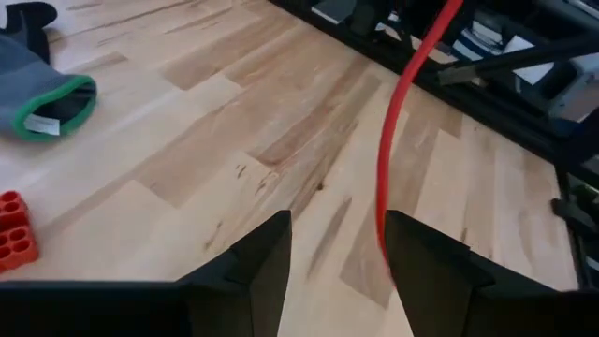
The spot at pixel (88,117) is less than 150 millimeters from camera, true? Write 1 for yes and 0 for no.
0
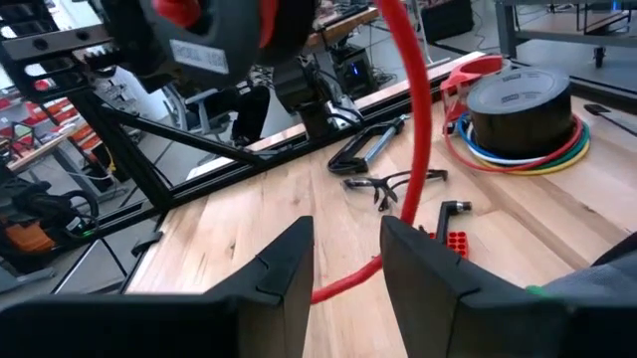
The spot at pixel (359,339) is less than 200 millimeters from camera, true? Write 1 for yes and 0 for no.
0
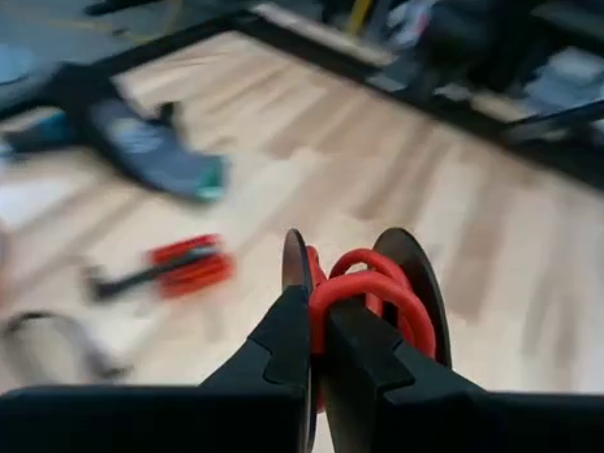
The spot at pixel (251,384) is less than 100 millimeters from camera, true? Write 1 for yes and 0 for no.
1
